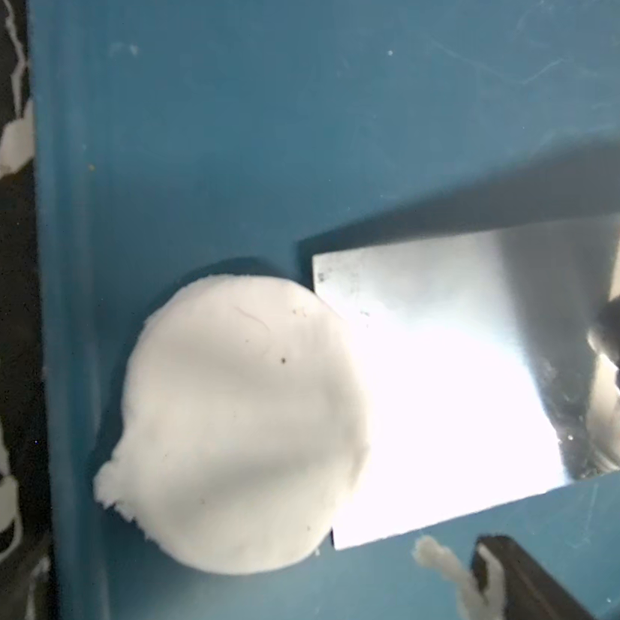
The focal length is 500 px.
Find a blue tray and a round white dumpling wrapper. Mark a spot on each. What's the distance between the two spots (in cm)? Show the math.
Blue tray: at (355, 39), depth ≈ 12.8 cm
Round white dumpling wrapper: at (239, 455), depth ≈ 10.6 cm
Offset across the image ≈ 9.6 cm
Depth offset = 12.8 - 10.6 = 2.2 cm
Total distance = √(offset across the image² + depth offset²) = √(9.6² + 2.2²) = 9.8 cm
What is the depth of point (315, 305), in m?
0.114
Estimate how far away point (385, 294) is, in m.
0.129
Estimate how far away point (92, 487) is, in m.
0.099
